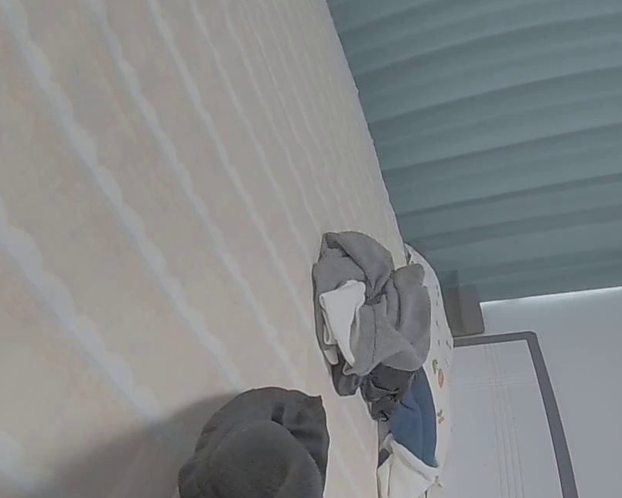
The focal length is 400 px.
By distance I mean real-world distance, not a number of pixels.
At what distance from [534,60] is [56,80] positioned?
1.64 meters

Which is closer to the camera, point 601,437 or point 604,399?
point 601,437

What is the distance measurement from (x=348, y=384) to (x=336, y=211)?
29.9 cm

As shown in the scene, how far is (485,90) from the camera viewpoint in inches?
57.99

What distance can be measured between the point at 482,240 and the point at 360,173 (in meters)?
1.03

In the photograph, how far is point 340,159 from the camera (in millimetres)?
816

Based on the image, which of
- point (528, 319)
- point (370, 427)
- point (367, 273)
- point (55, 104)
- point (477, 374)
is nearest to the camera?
point (55, 104)

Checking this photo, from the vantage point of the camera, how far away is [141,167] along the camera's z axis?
0.26 meters

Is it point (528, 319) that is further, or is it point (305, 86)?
point (528, 319)

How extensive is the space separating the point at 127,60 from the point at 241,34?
0.25m

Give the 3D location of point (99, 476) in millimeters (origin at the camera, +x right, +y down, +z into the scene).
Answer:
(-109, 115, 167)

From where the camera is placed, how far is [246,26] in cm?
49.1

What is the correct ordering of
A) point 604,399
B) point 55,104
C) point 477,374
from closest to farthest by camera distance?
1. point 55,104
2. point 604,399
3. point 477,374

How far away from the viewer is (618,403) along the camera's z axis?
1083 millimetres

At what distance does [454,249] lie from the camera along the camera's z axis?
1830mm

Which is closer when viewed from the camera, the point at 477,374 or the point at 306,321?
the point at 306,321

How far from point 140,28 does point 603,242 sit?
6.349ft

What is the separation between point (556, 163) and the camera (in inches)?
59.64

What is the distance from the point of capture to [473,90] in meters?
1.48

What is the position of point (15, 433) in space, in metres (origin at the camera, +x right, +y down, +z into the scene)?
(-0.129, 0.076, 0.134)

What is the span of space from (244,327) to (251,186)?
149 millimetres

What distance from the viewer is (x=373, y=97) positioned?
5.181 feet

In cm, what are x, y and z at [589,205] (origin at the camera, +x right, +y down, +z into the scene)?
(117.4, -22.2, 154.9)
